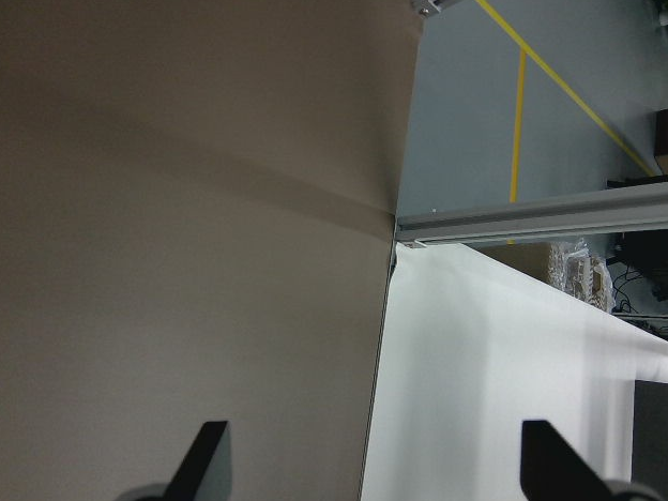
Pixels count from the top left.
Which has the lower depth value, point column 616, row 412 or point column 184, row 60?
Point column 184, row 60
